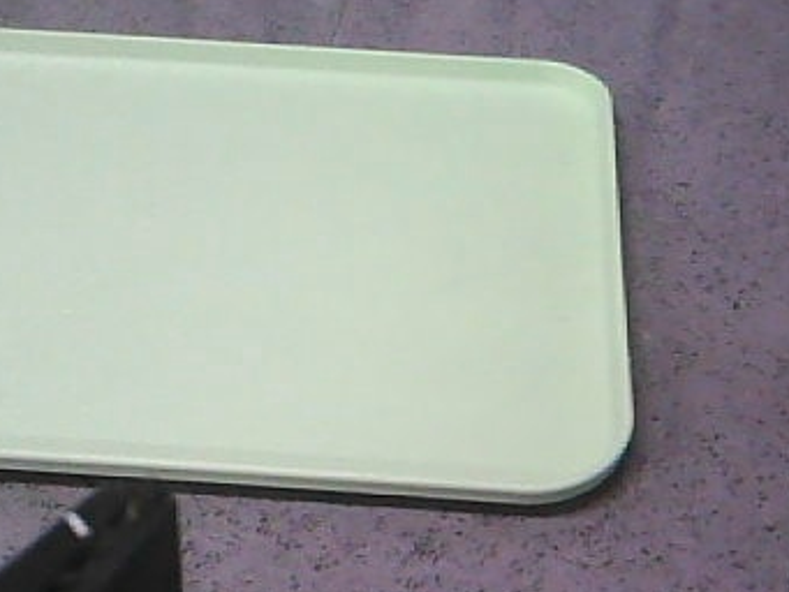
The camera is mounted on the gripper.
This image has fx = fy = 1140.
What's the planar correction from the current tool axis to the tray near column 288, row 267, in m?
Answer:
Move 0.069 m to the left and 0.086 m down.
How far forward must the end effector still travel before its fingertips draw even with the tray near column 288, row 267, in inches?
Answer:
11.7 in forward.
